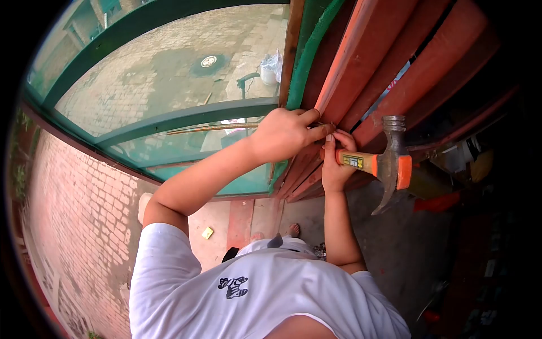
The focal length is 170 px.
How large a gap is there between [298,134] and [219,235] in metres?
1.422

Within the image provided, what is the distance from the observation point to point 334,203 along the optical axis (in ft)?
1.114

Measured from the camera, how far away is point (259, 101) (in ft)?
0.941

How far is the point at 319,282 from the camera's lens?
0.691 feet

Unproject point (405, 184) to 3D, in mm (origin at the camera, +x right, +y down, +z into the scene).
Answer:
(123, 8, 126)

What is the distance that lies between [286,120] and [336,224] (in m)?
0.238

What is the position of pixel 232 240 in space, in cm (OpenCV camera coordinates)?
(-34.3, 55.4, 138.9)

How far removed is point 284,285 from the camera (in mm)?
201

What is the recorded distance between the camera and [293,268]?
240 mm

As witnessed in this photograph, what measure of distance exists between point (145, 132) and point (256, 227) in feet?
4.313

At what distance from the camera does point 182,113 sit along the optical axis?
273 millimetres

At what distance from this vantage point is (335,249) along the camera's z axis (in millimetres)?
338

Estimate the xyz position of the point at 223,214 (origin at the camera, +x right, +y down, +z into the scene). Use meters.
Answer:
(-0.445, 0.346, 1.487)

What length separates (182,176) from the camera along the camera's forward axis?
26.6cm

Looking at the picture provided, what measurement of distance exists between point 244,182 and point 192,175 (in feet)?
2.357

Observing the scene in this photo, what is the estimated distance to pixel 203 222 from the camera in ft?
4.787
